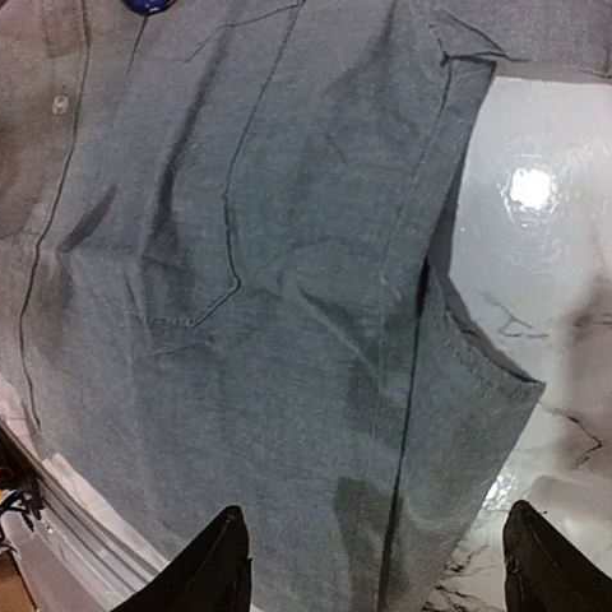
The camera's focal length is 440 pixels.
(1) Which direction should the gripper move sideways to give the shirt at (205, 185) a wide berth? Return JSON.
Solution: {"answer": "right"}
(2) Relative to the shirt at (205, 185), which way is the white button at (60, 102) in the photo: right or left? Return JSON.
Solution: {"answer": "left"}
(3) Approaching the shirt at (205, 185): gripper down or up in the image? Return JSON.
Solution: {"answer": "up"}
